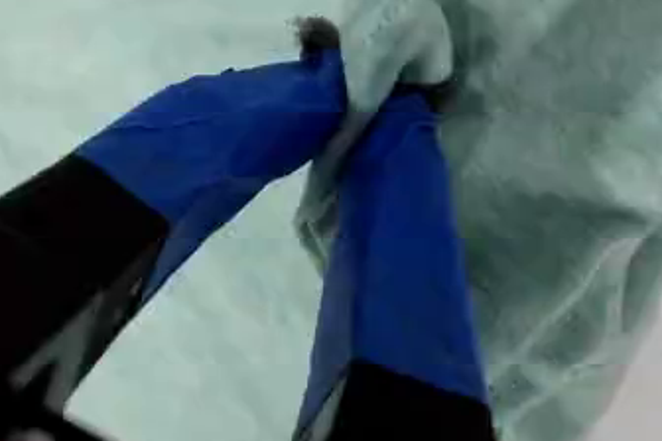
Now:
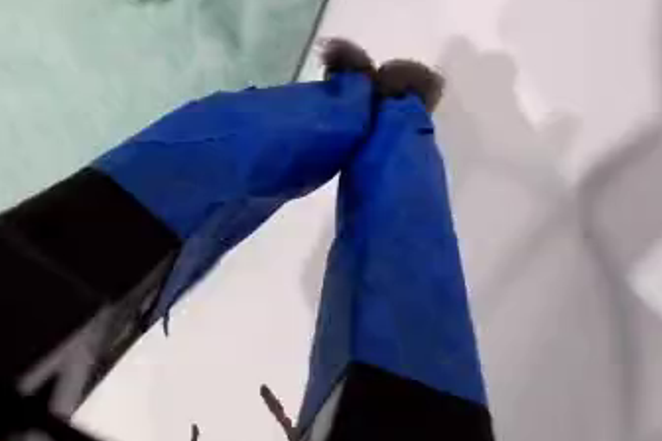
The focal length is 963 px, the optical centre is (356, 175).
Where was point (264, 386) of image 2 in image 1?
out of view
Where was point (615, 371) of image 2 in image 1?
out of view
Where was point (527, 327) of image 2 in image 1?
out of view
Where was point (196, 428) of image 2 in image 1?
out of view
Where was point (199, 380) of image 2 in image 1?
out of view
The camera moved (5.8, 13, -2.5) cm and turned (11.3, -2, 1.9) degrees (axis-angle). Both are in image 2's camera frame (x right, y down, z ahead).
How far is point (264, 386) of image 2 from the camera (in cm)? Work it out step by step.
Match in image 1: out of view, so can't triangulate
Depth ≈ 21.7 cm
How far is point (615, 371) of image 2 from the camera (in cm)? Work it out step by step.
Match in image 1: out of view, so can't triangulate
Depth ≈ 16.6 cm
